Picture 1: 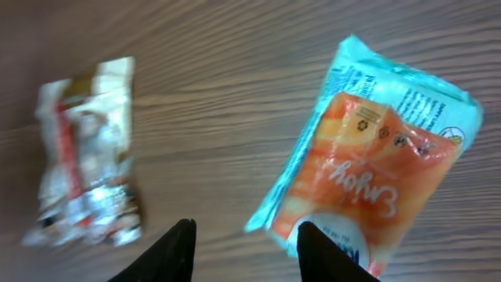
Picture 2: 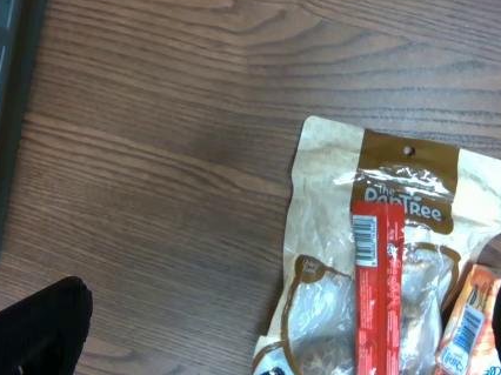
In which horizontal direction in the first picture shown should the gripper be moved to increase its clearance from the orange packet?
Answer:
Left
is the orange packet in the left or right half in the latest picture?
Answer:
Right
